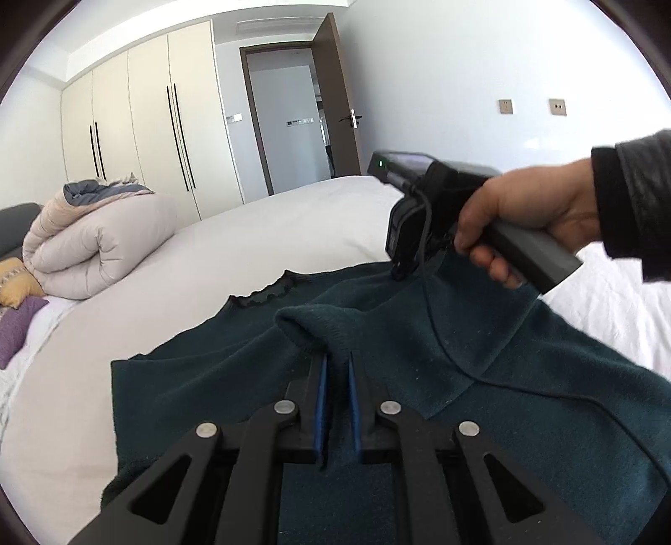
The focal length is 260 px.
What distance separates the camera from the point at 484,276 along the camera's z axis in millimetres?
259

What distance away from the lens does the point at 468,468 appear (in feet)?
0.159

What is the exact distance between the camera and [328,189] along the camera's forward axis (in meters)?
1.071

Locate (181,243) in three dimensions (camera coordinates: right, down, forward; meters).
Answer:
(-0.586, -0.174, 0.842)

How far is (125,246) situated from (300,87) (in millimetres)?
3568

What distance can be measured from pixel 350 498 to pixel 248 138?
2740mm

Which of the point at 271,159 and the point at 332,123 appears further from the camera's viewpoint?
the point at 271,159

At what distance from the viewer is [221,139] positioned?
5.719 feet

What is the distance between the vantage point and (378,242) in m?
0.456

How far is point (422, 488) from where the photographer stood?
0.143 feet

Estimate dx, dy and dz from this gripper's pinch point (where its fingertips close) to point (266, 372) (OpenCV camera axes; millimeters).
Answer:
(-59, 36, 76)

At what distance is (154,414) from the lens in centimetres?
16.7

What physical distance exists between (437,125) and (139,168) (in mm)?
2329

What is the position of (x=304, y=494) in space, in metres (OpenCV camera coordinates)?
(-0.020, 0.127, 0.122)

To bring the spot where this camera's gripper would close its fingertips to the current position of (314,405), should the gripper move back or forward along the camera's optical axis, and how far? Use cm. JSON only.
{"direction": "back", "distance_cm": 5.1}

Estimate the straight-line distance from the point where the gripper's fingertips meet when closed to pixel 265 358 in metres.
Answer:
0.110

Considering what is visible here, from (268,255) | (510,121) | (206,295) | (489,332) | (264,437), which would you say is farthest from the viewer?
(510,121)

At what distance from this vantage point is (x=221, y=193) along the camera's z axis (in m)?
1.927

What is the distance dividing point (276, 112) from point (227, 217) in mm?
2795

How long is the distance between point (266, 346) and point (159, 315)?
30.0 centimetres

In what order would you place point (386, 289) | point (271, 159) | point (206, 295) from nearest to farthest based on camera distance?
point (386, 289) < point (206, 295) < point (271, 159)

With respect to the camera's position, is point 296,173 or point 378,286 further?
point 296,173

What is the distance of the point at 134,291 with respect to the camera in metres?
0.526

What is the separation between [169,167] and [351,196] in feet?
5.868

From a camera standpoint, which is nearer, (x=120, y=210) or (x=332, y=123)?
(x=120, y=210)

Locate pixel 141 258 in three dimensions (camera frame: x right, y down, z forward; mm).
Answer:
(-754, -121, 786)

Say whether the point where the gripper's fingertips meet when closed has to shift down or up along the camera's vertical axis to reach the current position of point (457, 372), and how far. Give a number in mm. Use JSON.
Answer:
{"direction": "down", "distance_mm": 32}
